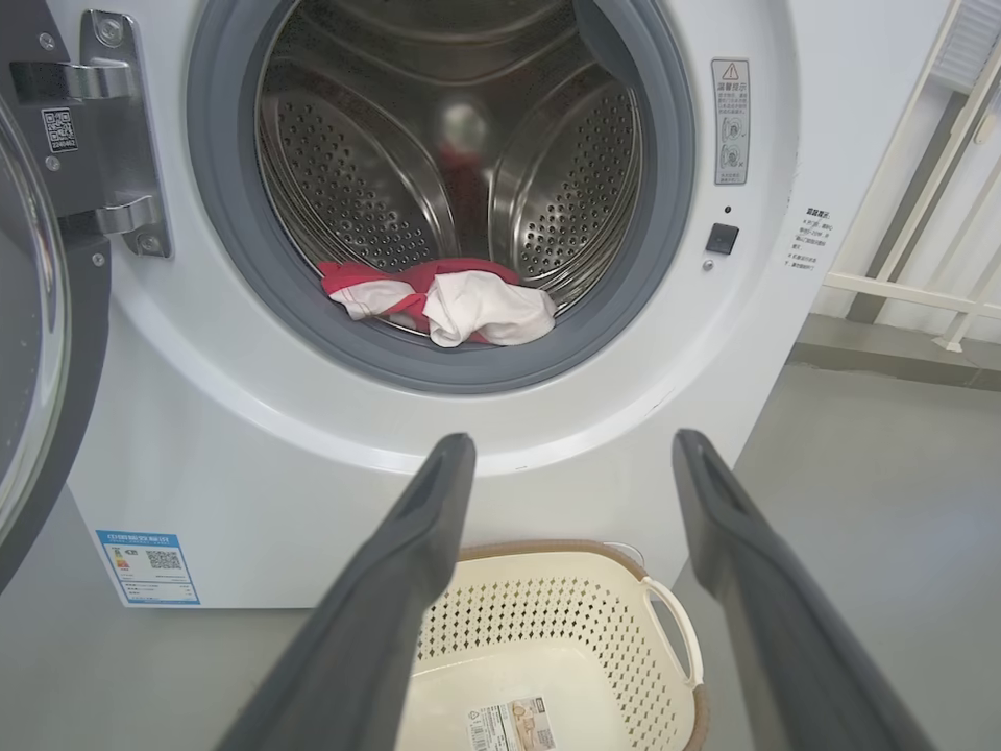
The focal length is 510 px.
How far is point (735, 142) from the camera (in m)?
0.359
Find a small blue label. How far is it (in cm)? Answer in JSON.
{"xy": [147, 559], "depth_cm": 47.2}
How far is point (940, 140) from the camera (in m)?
1.316
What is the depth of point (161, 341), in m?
0.357
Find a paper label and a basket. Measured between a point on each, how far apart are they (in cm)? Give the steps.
Paper label: at (517, 721), depth ≈ 52.3 cm
Basket: at (551, 671), depth ≈ 57.2 cm
Gap across the image ≈ 4.2 cm
Depth gap = 57.2 - 52.3 = 4.9 cm
Straight-line distance = sqrt(gap across the image^2 + depth gap^2) = sqrt(4.2^2 + 4.9^2) = 6.5 cm
